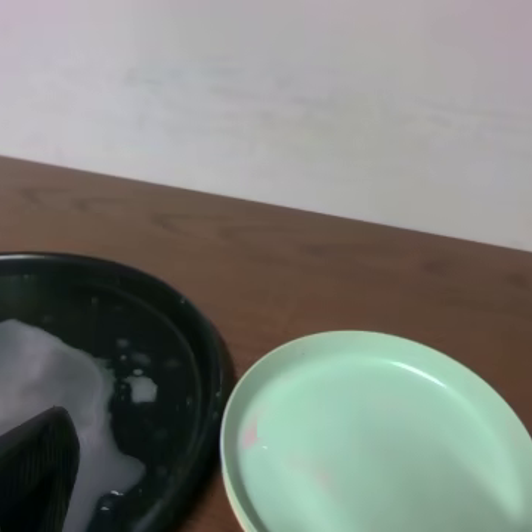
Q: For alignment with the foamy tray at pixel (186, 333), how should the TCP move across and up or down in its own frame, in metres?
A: 0.092 metres left, then 0.138 metres down.
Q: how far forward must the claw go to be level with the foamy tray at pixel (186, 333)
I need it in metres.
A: 0.253 metres.
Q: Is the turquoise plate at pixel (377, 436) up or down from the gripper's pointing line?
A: Down.
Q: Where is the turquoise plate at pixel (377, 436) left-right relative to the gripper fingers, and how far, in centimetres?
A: 4.8 centimetres right.
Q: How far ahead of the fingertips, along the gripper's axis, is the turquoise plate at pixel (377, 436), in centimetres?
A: 16.1 centimetres.
